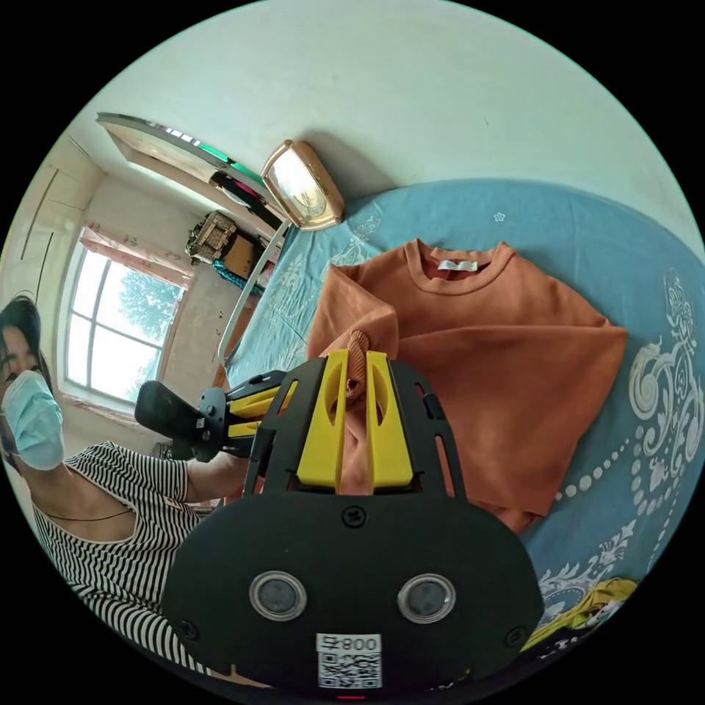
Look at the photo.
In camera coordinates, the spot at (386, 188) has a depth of 20 in.
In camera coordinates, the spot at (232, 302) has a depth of 104 in.
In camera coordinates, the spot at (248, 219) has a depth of 58 in.
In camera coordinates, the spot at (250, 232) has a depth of 71 in.
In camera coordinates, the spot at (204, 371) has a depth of 107 in.
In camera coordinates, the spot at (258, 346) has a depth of 31 in.
